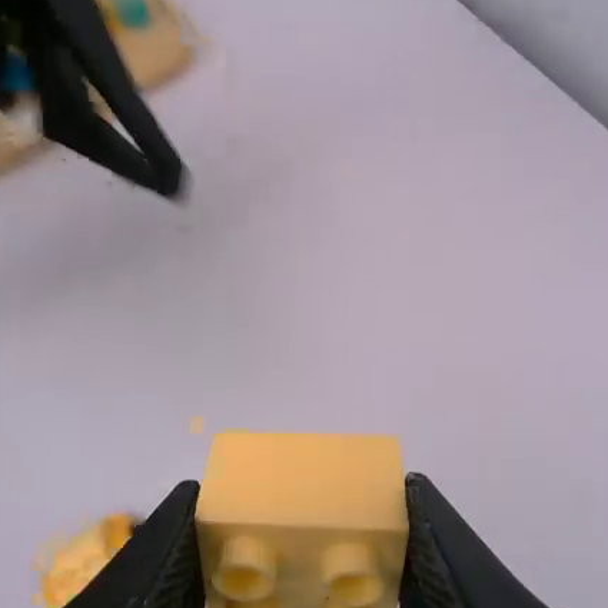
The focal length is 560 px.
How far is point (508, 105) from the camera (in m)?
0.415
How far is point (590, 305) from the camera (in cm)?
34.6
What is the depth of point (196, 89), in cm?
47.0
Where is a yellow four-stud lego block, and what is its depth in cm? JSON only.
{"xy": [302, 525], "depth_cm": 8.0}
